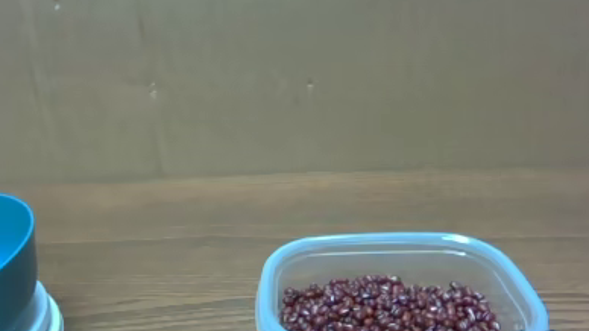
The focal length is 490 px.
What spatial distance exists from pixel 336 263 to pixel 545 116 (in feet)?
1.30

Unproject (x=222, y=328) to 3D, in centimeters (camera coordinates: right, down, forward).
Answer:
(-5.5, 12.4, 36.6)

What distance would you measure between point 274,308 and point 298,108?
1.156ft

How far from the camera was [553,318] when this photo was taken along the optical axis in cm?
37.2

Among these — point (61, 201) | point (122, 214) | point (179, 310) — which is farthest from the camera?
point (61, 201)

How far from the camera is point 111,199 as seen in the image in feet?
1.90

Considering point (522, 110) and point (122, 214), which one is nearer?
point (122, 214)

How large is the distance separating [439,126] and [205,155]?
0.29 meters

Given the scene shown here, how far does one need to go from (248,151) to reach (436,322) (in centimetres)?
37.0

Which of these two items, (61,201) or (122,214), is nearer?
(122,214)

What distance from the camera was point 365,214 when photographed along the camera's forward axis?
52.5 cm

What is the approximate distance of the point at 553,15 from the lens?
56.4 cm

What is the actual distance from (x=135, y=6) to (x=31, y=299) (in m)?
0.37

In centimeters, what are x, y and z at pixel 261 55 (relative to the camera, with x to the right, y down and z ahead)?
(-3.9, -12.8, 57.8)

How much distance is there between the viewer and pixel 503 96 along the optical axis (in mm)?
598

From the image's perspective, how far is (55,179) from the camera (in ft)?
2.08

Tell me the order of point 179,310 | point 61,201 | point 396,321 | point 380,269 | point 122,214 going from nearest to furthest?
1. point 396,321
2. point 380,269
3. point 179,310
4. point 122,214
5. point 61,201

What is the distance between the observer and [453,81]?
591mm

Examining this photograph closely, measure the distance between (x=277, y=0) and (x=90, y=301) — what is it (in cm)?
36.9

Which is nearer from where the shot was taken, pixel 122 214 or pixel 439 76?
pixel 122 214

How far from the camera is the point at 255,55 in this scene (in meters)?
0.58

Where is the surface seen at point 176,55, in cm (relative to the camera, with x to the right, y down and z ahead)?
(-13.9, -12.9, 57.6)

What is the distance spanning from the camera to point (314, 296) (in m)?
0.33
